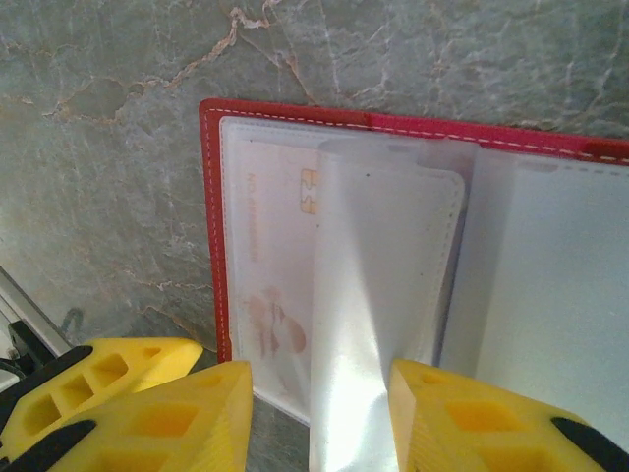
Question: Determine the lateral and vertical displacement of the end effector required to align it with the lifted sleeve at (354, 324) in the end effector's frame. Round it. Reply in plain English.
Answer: Move 1 cm to the right and 1 cm up.

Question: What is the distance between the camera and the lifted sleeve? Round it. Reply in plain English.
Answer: 10 cm.

